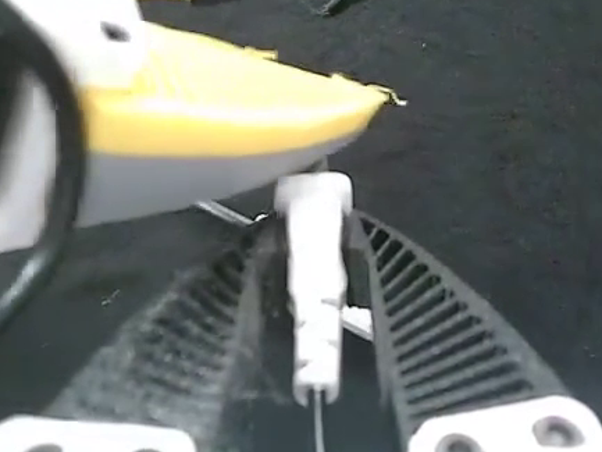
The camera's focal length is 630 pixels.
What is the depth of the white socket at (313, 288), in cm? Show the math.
Real span: about 4.0 cm
Endpoints: (313, 174), (313, 390)
Apparent span = 390 - 174 = 216 px
Distance = focal length * real span / apparent span = 630 * 4.0 / 216 = 11.7 cm
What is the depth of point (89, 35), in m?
0.075
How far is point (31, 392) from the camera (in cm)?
19.2
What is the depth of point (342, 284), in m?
0.115
